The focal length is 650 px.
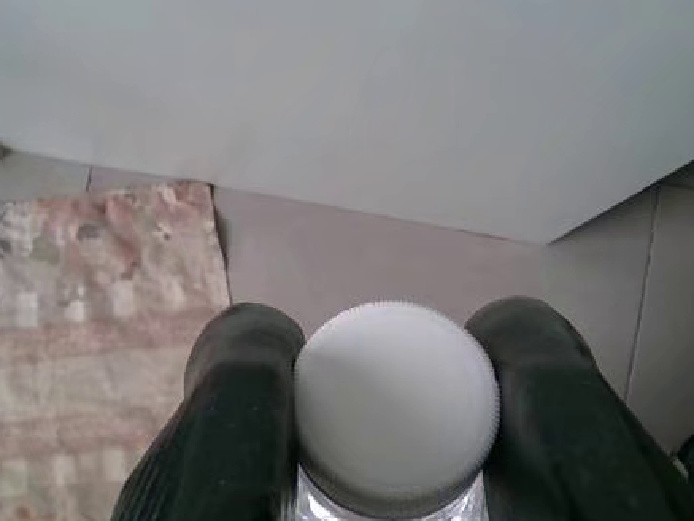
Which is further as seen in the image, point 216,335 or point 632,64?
point 632,64

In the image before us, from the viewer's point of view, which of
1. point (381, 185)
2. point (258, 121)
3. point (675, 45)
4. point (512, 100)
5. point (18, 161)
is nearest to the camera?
point (675, 45)

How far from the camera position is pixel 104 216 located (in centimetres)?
67.5

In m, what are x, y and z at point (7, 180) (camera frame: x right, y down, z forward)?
(-0.362, -0.085, 0.685)

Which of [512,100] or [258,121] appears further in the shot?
[258,121]

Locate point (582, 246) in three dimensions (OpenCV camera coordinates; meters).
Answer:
(0.236, -0.013, 0.651)

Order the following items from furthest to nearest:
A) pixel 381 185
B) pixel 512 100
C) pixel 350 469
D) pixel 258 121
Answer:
pixel 381 185
pixel 258 121
pixel 512 100
pixel 350 469

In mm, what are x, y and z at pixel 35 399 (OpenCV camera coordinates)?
(-324, 144, 653)

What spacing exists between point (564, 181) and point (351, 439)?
40.6 cm

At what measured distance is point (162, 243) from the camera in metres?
0.669

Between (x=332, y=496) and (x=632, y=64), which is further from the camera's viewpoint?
(x=632, y=64)

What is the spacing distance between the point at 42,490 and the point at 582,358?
2.289 ft

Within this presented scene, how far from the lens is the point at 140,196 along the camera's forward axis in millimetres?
677

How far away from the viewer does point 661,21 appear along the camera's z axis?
24.0 centimetres

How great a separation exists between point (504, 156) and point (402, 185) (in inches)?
5.14

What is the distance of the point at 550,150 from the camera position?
388mm

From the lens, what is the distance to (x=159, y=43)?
0.341 meters

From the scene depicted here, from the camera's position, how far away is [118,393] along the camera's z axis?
2.137 ft

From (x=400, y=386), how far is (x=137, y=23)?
0.981 ft

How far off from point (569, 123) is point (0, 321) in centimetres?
59.4

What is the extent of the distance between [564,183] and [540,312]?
1.259ft

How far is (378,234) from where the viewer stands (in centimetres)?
65.7

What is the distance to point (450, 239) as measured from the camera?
65.4 cm
